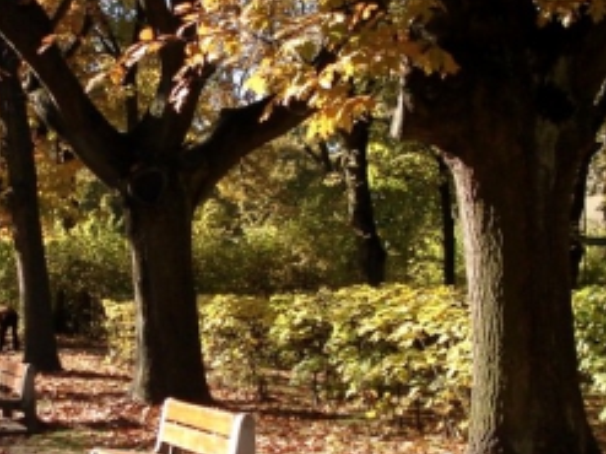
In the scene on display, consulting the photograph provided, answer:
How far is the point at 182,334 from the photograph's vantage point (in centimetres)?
1420

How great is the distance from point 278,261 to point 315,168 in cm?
650

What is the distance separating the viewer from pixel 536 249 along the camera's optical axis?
7982 mm

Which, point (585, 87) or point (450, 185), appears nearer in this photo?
point (585, 87)

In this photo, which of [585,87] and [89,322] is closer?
[585,87]

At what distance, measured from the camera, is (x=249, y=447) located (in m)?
7.76

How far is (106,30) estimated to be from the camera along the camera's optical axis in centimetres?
2711

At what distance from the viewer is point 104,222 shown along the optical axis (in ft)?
114

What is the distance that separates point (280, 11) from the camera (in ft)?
27.2

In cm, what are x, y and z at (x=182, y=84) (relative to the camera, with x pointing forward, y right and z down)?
(1019, -95, -113)

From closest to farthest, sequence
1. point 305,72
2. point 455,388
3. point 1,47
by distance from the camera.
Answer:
point 305,72, point 455,388, point 1,47

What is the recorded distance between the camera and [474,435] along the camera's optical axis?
8040 mm

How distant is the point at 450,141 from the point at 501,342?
1.26 m

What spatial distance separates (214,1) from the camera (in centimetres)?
818

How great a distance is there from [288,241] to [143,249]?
57.7ft

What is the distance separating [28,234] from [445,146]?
43.5ft

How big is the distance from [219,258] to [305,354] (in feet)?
54.0

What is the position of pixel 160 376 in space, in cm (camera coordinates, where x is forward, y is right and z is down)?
(1424, -158, 168)

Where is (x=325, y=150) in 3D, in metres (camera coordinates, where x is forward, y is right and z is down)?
(32.79, 0.53, -1.91)

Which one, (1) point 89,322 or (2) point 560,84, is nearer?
(2) point 560,84

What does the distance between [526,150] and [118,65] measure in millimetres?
3121

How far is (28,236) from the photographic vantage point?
20.0m

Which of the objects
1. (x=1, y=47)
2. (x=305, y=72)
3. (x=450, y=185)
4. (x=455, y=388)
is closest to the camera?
(x=305, y=72)
